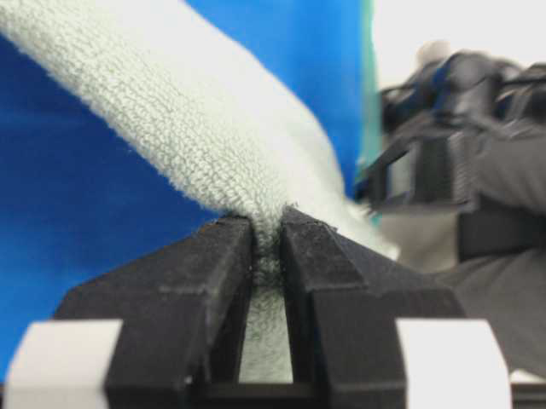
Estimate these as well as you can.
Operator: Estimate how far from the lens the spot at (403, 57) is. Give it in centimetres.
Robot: Around 46.8 cm.
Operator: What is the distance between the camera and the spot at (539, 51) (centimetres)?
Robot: Approximately 47.7 cm.
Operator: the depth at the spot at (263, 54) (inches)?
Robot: 16.6 in, roughly.
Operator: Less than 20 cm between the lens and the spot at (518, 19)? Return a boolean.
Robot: False
